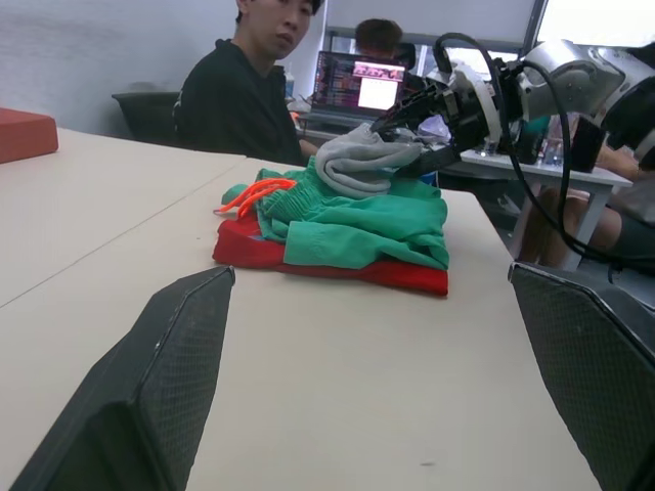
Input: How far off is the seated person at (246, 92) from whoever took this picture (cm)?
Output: 91.7 cm
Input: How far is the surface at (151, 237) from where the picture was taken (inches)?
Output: 14.9 in
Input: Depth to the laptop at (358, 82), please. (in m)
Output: 1.470 m
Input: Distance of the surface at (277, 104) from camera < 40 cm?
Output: no
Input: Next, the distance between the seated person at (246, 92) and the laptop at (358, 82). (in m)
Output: 0.677 m
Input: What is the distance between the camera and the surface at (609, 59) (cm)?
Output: 35.7 cm
